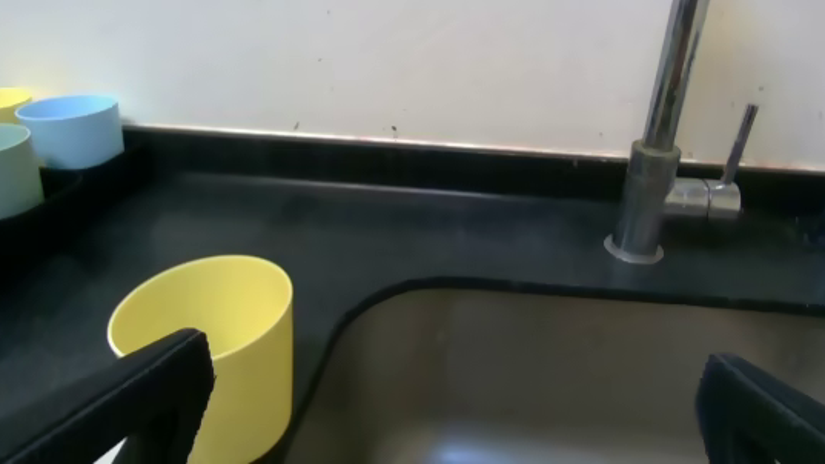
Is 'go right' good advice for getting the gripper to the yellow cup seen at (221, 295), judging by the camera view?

no

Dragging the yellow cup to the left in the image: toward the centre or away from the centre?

away from the centre

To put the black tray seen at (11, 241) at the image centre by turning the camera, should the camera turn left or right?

left

